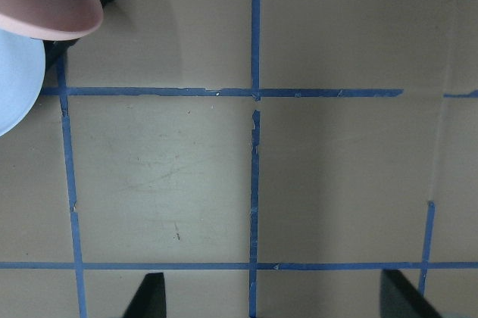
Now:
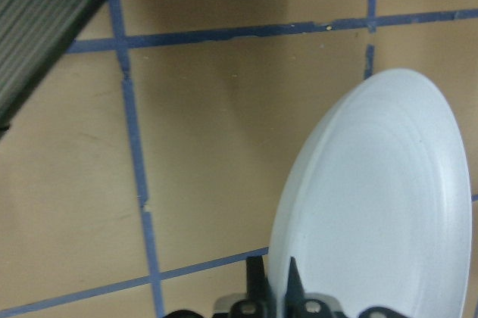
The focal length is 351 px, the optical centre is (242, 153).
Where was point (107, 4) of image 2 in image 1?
[55, 66]
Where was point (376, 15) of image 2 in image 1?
[260, 87]
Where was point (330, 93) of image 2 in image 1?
[222, 142]
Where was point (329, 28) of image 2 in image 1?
[217, 94]
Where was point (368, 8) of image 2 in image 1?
[253, 79]
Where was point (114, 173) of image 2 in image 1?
[52, 179]
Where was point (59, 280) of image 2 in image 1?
[11, 249]
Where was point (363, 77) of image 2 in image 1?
[252, 132]
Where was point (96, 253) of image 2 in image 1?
[37, 235]
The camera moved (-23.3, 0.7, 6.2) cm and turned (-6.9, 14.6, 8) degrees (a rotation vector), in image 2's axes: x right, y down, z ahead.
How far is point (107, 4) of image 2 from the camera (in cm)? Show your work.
Same point in image 1: (55, 66)
Lens distortion: small
With the camera's turn undone = (55, 66) rotated by (6.9, -14.6, -8) degrees = (-110, 37)
Disparity in x = -110 - 107 = -217 px
Pixels from centre = -110 - 242 = -352 px
Depth = (focal length * move right - pixels from centre * move ahead) / disparity = (351 * (-23.3) - (-352) * 6.2) / (-217) = (-8178.3 - (-2182.4)) / (-217) = -5995.9 / (-217) = 27.6 cm
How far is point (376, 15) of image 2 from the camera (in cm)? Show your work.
Same point in image 1: (260, 87)
Lens distortion: small
With the camera's turn undone = (260, 87) rotated by (6.9, -14.6, -8) degrees = (156, 44)
Disparity in x = 156 - 376 = -220 px
Pixels from centre = 156 - 242 = -86 px
Depth = (focal length * move right - pixels from centre * move ahead) / disparity = (351 * (-23.3) - (-86) * 6.2) / (-220) = (-8178.3 - (-533.2)) / (-220) = -7645.1 / (-220) = 34.8 cm
